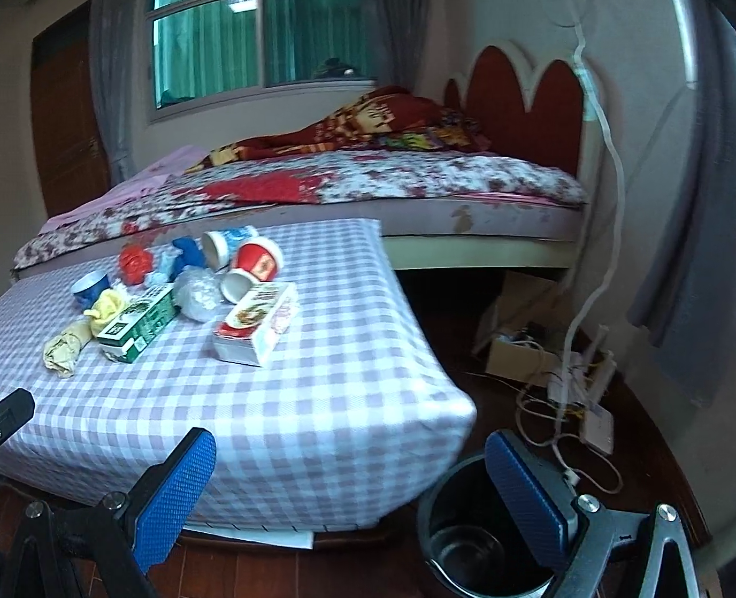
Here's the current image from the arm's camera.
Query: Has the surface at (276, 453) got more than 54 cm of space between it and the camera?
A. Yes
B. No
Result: B
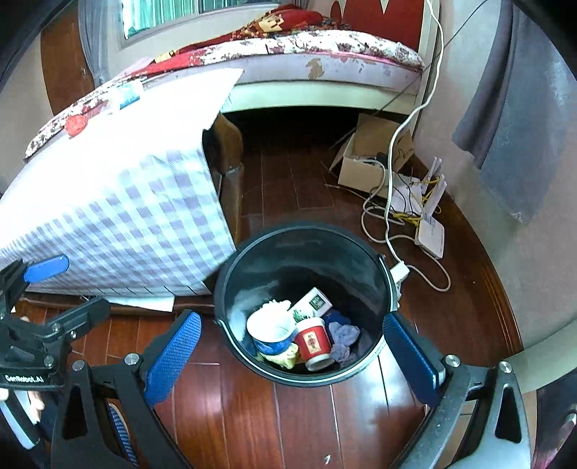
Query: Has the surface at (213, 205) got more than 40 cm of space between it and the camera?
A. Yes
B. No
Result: B
